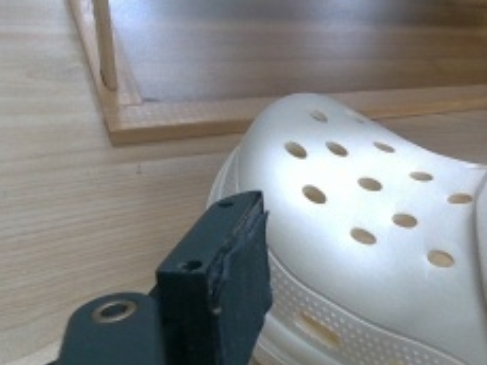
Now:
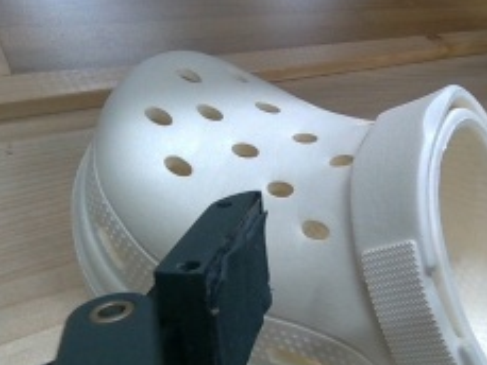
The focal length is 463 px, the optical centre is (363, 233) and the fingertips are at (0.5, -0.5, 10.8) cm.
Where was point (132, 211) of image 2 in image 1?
[275, 230]
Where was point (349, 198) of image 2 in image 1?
[475, 232]
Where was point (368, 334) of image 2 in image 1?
[486, 354]
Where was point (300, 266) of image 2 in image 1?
[427, 289]
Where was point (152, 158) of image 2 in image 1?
[292, 185]
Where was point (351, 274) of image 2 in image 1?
[475, 299]
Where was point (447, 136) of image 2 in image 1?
out of view
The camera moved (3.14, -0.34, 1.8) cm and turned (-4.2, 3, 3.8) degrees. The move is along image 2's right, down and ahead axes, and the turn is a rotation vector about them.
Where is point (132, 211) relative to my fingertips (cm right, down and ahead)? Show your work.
Same point in image 1: (275, 230)
Lens distortion: small
With the camera's turn undone = (275, 230) rotated by (4.2, -3, -3.8) degrees = (248, 203)
Parallax in x = 248 - 132 = 116 px
Pixels from centre = 248 - 363 = -115 px
Depth = (focal length * move right - pixels from centre * move ahead) / parallax = (463 * 3.14 - (-115) * 1.8) / 116 = (1453.82 - (-207)) / 116 = 1660.82 / 116 = 14.3 cm
Right of the camera = (x - centre x) * depth / focal length = (132 - 363) * 14.3 / 463 = -7.1 cm
Down from the camera = (y - centre y) * depth / focal length = (211 - 233) * 14.3 / 463 = -0.7 cm
Offset = (right, down, depth) - fingertips = (-7.1, -0.7, 14.3) - (0.5, -0.5, 10.8) = (-7.6, -0.2, 3.5) cm
Between the fingers? no
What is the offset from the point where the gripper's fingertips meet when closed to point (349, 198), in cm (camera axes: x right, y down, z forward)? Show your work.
Same point in image 1: (475, 232)
Lens distortion: small
With the camera's turn undone = (475, 232) rotated by (4.2, -3, -3.8) degrees = (449, 192)
Parallax in x = 449 - 349 = 100 px
Pixels from centre = 449 - 363 = 86 px
Depth = (focal length * move right - pixels from centre * move ahead) / parallax = (463 * 3.14 - 86 * 1.8) / 100 = (1453.82 - 154.8) / 100 = 1299.02 / 100 = 13.0 cm
Right of the camera = (x - centre x) * depth / focal length = (349 - 363) * 13.0 / 463 = -0.4 cm
Down from the camera = (y - centre y) * depth / focal length = (198 - 233) * 13.0 / 463 = -1.0 cm
Offset = (right, down, depth) - fingertips = (-0.4, -1.0, 13.0) - (0.5, -0.5, 10.8) = (-0.9, -0.5, 2.2) cm
Between the fingers? no
